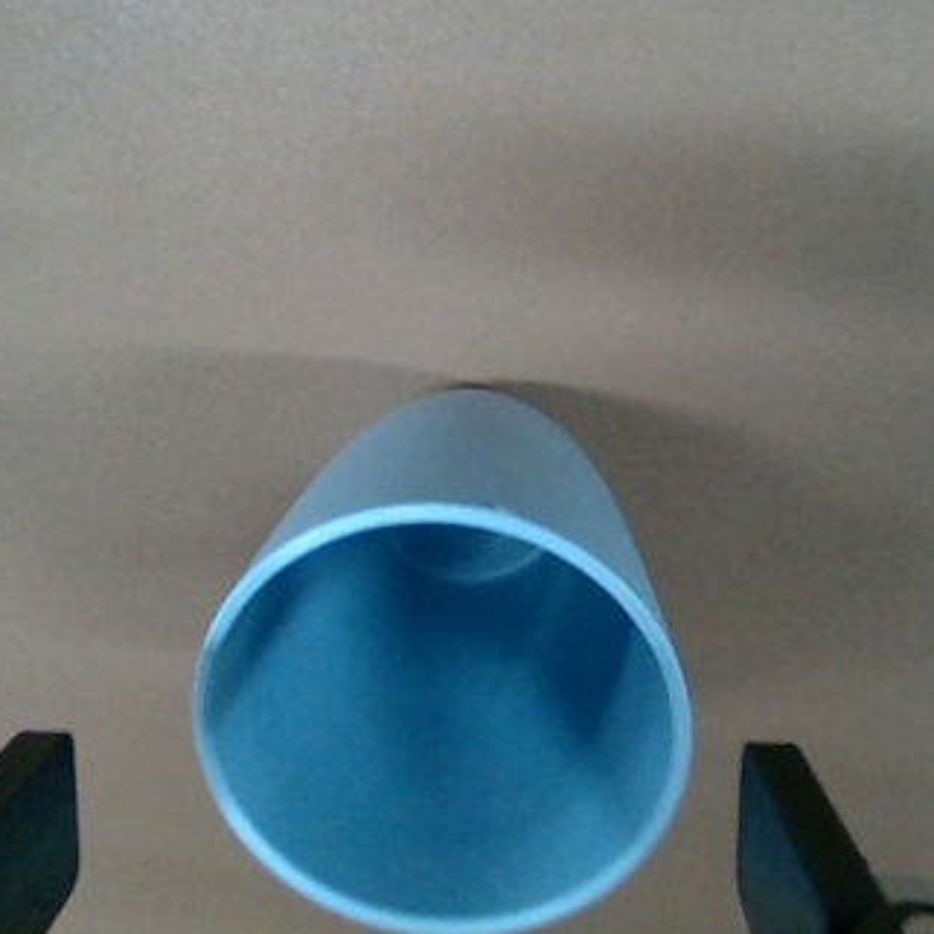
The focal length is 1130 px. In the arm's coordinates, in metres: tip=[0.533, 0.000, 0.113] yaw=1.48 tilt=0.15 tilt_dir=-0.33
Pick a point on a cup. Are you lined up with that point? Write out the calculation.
Cup: pixel (446, 632)
Spot straight below the gripper: (454, 523)
Offset right in the picture ≈ -0.001 m
Offset up in the picture ≈ -0.019 m
Picture right, in the arm's axes = (cos(yaw), sin(yaw)) = (cos(1.48), sin(1.48)) = (0.091, 0.996)
Picture up, in the arm's axes = (-sin(yaw), cos(yaw)) = (-0.996, 0.091)
Move = offset right × picture right + offset up × picture up = -0.001 × (0.091, 0.996) + (-0.019) × (-0.996, 0.091) = (0.019, -0.003) m
Goal = tip + move = (0.533, 0.000) + (0.019, -0.003) = (0.552, -0.003) m
Distance to move = √(0.019² + (-0.003)²) = 0.019 m
Lined up (within 0.02 m)? 0.019 < 0.02, so yes
